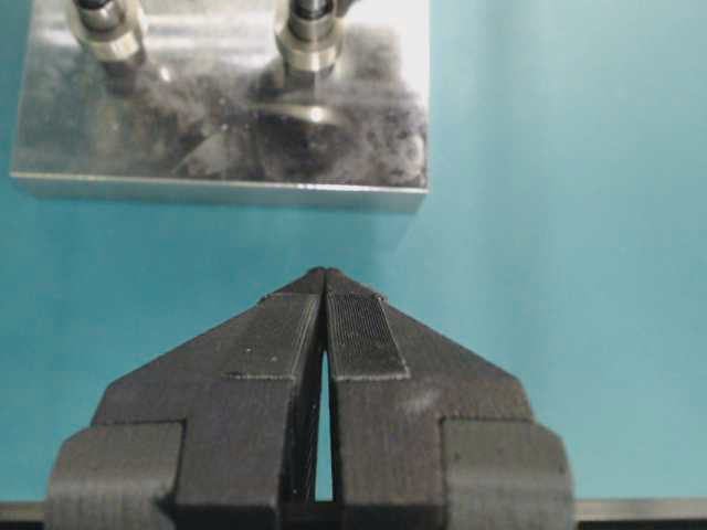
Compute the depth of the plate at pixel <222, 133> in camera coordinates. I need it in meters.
About 0.25 meters from the camera.
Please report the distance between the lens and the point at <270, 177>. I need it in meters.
Roughly 0.24 meters from the viewpoint.
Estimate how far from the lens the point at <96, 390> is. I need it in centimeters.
Approximately 24 centimeters.
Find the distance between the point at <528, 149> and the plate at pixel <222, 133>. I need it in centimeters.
It's about 12 centimeters.
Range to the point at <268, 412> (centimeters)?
Approximately 8 centimeters.
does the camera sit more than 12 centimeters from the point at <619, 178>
Yes
